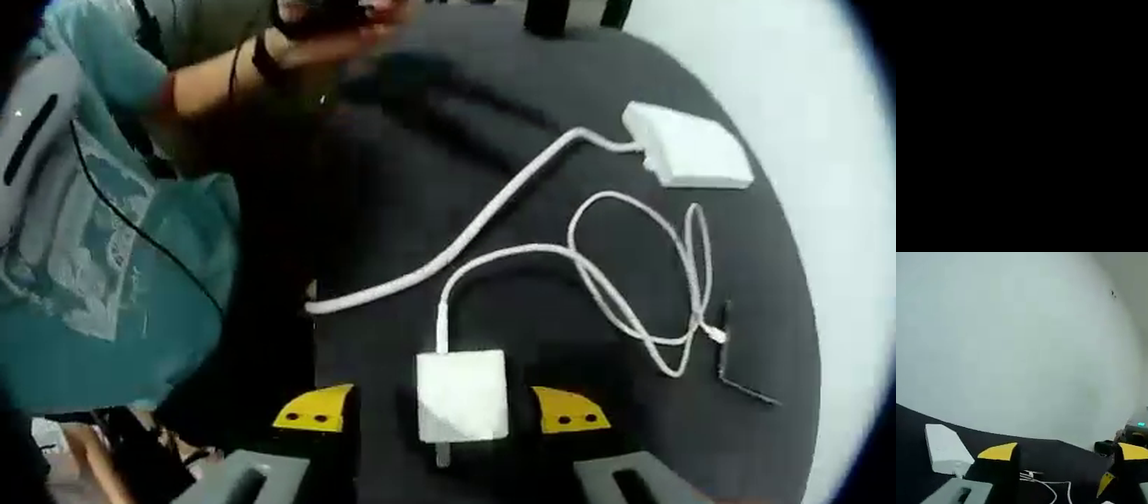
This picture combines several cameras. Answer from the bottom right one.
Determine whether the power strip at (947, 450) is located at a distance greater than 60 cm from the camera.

No

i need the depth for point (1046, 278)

Roughly 85.1 cm

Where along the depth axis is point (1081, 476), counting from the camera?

Roughly 39.9 cm

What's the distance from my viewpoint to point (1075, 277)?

Roughly 100.5 cm

